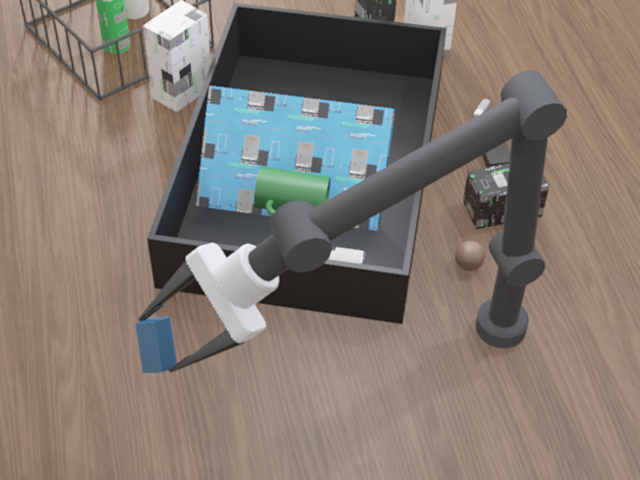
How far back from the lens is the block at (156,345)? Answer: Approximately 4.9 feet.
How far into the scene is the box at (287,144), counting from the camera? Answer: Roughly 6.1 feet from the viewpoint.
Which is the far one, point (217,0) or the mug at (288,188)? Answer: I'd go with point (217,0).
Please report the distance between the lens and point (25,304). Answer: Depth: 5.8 feet.
